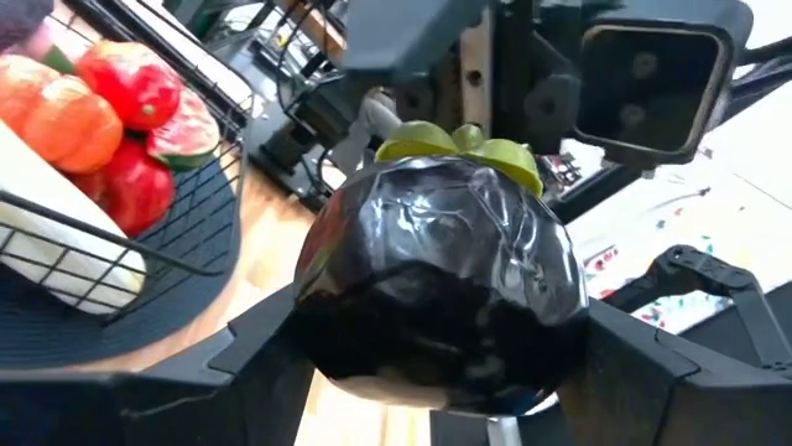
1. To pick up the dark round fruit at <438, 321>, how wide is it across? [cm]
Something like 5.9 centimetres.
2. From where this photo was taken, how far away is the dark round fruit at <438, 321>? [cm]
Approximately 7.1 centimetres.
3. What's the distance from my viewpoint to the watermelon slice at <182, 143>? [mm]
It's about 342 millimetres away.
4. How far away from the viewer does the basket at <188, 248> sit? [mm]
It's roughly 408 millimetres from the lens.
